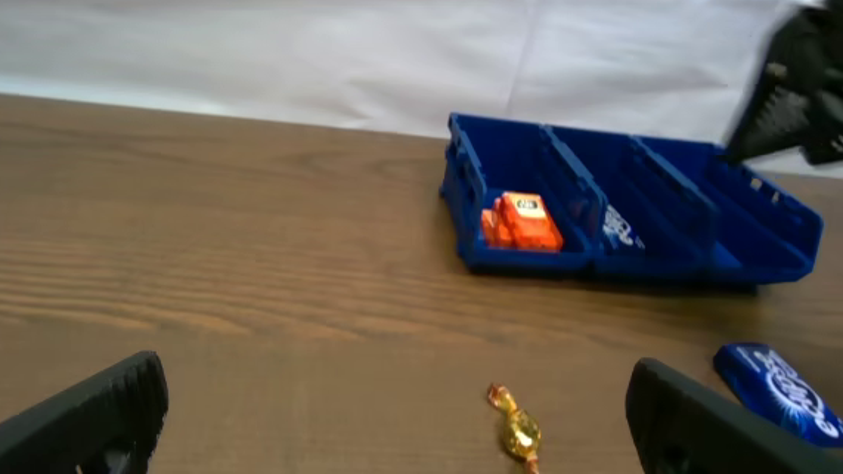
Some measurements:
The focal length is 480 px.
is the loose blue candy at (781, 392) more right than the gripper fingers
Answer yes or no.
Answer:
Yes.
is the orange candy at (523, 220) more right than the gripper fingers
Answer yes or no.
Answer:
Yes.
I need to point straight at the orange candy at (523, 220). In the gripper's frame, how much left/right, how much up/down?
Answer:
Right: 3.7 inches / down: 4.3 inches.
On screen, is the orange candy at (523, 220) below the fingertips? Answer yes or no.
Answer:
No.
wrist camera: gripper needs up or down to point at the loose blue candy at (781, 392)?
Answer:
Down.
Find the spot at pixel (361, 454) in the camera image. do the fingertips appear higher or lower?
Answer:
Higher.
